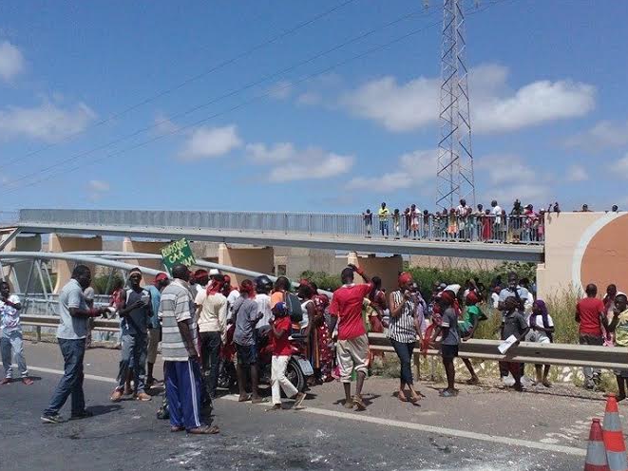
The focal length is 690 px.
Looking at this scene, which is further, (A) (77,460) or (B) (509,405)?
(B) (509,405)

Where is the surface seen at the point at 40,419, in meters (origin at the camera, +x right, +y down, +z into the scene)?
(-3.39, 2.28, 8.54)

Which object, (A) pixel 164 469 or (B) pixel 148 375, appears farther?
(B) pixel 148 375

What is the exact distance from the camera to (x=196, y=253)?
52.9 meters

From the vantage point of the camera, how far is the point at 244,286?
9659 millimetres

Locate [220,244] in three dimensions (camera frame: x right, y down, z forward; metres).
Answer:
(-5.29, 0.51, 39.24)

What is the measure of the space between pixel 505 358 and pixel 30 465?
248 inches

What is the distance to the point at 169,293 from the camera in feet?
26.4

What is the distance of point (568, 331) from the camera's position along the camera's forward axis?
15.8 metres

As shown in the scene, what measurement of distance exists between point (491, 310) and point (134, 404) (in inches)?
415

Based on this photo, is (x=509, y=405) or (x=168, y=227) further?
(x=168, y=227)

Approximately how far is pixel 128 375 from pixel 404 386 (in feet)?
12.7

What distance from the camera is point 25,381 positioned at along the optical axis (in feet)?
36.5

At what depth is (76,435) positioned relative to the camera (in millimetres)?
7728

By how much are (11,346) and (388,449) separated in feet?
24.1

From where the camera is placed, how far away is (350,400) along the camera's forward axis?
356 inches

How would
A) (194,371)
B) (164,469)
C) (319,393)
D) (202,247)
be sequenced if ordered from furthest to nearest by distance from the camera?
(202,247)
(319,393)
(194,371)
(164,469)

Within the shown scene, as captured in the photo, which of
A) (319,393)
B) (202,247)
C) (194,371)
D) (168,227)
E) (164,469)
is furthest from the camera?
(202,247)

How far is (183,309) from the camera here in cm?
797

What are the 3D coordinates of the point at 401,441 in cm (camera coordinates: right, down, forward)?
(92, 216, 729)

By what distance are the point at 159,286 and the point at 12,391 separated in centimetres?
271

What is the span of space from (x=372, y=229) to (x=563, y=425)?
23.8m

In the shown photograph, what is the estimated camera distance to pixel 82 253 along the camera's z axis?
22911mm
